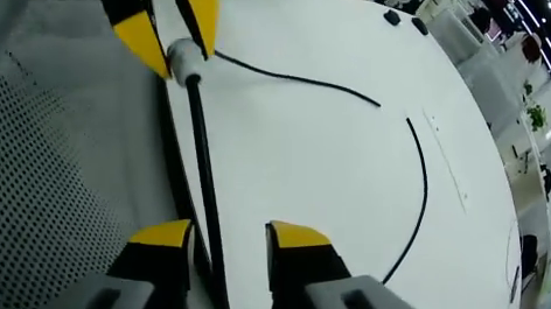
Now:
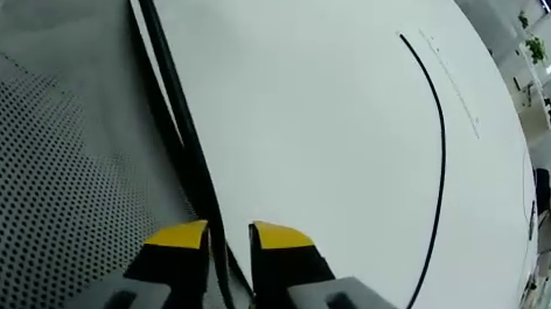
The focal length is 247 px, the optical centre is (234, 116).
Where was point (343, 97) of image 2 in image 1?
[342, 174]
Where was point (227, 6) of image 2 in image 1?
[249, 74]
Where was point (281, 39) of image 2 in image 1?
[295, 113]
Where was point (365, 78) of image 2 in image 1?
[365, 157]
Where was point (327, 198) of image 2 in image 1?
hidden
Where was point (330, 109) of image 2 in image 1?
[329, 184]
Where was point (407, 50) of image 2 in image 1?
[409, 132]
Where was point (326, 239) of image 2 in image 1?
hidden
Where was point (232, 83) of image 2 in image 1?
[245, 151]
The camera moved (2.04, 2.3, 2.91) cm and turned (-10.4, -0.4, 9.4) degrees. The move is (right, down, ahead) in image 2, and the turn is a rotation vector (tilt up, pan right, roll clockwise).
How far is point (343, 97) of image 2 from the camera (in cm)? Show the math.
Match in image 1: (342, 174)
Lens distortion: too large to triangulate
Depth: about 30.7 cm
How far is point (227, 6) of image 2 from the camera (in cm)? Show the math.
Match in image 1: (249, 74)
Lens distortion: too large to triangulate
Depth: about 33.3 cm
